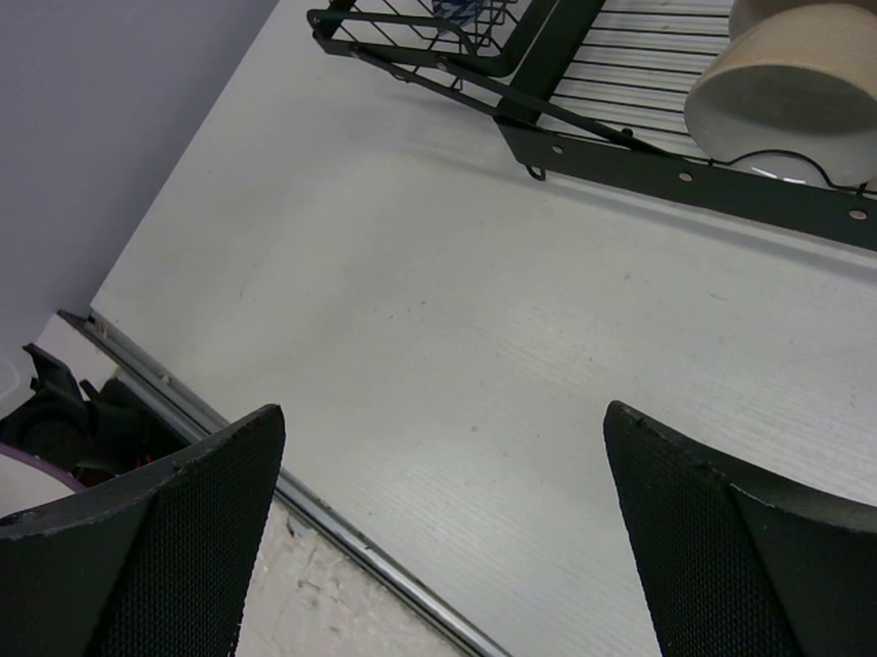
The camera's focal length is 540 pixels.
Q: How far is it, along the gripper's heading, from the fingertips to the beige bowl at pixel <789, 88>?
Options: 20.1 centimeters | 31.5 centimeters | 49.4 centimeters | 77.3 centimeters
A: 20.1 centimeters
Q: How far laterally do the gripper fingers have to travel to be aligned with the dish rack at pixel <583, 82>?
Options: 11.6 centimeters right | 11.6 centimeters left
A: 11.6 centimeters right
Q: Does the beige bowl at pixel <789, 88> sit on the left-hand side of the gripper in this picture?
Options: No | Yes
A: No
